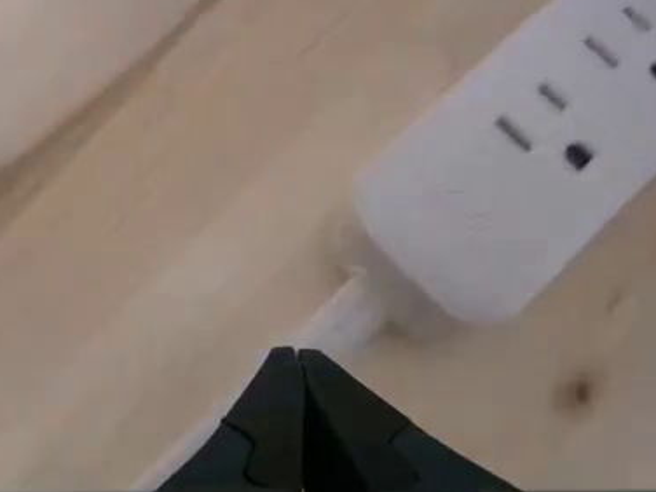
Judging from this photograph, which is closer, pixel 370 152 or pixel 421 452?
pixel 421 452

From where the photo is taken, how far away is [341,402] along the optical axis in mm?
80

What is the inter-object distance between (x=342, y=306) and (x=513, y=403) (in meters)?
0.044

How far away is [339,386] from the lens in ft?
0.283

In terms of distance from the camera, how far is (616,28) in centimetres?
15.1

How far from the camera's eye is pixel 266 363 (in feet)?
0.312

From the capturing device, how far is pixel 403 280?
123 millimetres

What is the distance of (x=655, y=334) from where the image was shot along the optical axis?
0.144 m

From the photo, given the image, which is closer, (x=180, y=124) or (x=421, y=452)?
(x=421, y=452)

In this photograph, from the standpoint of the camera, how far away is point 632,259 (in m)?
0.149

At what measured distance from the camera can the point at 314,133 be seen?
144 mm

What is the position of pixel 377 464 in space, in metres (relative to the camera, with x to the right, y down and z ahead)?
(0.005, 0.024, 0.063)

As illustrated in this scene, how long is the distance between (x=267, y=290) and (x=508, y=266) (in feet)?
0.168

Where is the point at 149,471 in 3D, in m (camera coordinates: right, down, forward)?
(-0.038, 0.048, 0.113)

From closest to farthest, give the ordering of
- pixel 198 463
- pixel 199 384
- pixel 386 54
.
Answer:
pixel 198 463
pixel 199 384
pixel 386 54

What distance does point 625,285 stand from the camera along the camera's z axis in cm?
14.7

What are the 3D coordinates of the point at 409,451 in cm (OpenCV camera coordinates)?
(0.9, 2.4, 6.7)

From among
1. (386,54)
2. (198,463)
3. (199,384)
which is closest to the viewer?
(198,463)

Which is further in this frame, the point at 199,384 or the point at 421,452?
the point at 199,384

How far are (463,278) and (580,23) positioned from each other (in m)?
0.075

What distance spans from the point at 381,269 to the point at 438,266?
13 millimetres

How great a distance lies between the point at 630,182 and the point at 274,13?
0.316 ft

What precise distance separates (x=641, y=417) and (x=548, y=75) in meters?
0.081
